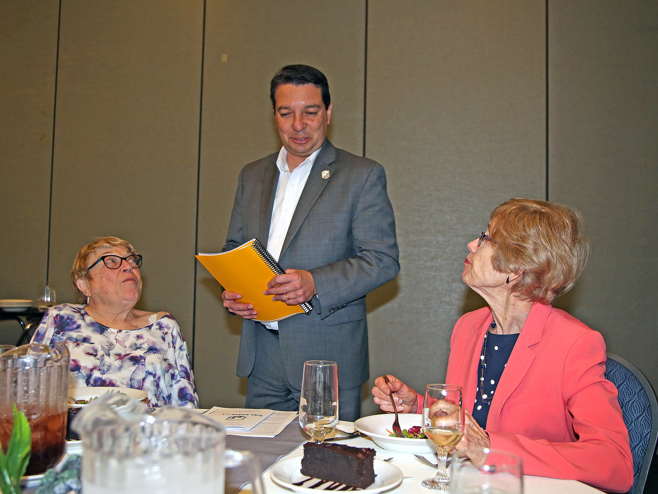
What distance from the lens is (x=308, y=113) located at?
2.44m

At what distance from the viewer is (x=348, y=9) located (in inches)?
170

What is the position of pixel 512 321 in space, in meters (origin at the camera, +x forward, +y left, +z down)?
(1.71, -0.56, 0.23)

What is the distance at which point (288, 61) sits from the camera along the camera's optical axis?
4.40m

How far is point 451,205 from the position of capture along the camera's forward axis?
417 centimetres

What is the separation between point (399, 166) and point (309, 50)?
1.17m

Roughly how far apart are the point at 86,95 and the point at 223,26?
132 centimetres

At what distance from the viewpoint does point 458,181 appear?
4167 mm

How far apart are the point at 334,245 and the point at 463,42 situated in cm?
256

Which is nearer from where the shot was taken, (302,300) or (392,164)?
(302,300)

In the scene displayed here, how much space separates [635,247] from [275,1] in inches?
128

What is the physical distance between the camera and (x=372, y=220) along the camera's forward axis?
2.34m

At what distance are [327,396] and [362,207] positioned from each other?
1248mm

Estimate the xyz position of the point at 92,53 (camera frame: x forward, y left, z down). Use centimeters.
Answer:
(467, 201, -164)

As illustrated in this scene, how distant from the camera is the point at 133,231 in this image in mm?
4520

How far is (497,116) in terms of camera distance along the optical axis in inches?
162

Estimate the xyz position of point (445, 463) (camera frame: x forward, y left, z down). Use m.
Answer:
(1.10, -0.23, 0.42)

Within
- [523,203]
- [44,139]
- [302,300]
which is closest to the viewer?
[523,203]

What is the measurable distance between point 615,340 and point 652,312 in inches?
12.5

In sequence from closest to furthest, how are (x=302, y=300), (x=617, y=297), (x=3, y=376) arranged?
(x=3, y=376), (x=302, y=300), (x=617, y=297)

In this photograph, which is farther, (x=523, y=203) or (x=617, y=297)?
(x=617, y=297)

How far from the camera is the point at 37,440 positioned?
960 millimetres
